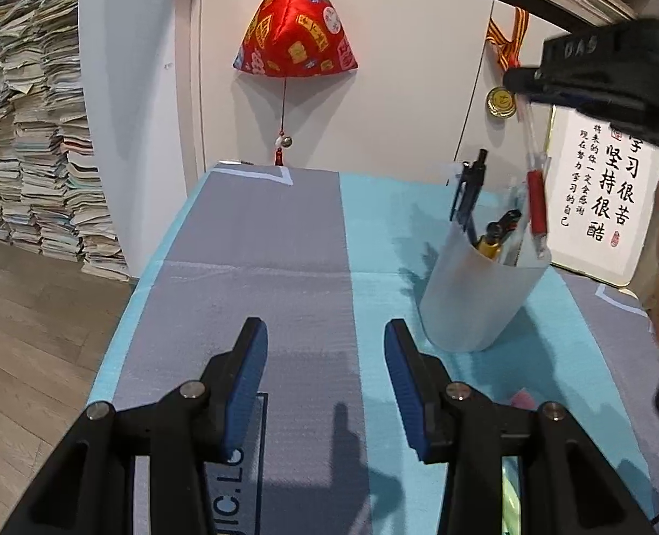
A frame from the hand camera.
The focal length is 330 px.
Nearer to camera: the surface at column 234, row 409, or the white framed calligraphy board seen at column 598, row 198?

The surface at column 234, row 409.

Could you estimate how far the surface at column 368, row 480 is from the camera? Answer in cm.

About 16.5 cm.

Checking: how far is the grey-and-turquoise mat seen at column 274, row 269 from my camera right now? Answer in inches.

About 11.1 in.

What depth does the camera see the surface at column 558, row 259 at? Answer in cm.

About 32.6 cm.

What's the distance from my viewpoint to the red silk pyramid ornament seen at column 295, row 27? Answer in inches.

About 13.3 in.

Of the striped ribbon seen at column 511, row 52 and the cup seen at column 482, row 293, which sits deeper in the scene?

The striped ribbon.

